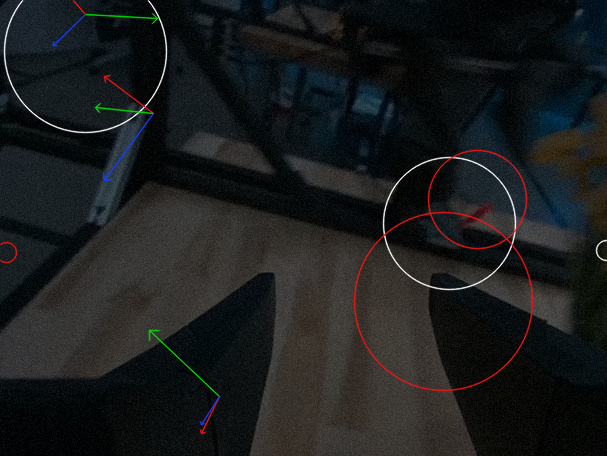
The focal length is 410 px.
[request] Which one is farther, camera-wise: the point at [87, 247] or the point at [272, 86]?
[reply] The point at [272, 86] sits farther back.
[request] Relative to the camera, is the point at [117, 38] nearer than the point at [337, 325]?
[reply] No
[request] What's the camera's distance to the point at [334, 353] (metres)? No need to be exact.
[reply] Estimated at 0.40 metres.
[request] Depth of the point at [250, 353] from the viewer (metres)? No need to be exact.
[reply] The depth is 0.08 metres.
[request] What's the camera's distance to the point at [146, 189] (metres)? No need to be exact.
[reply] Maybe 0.56 metres.
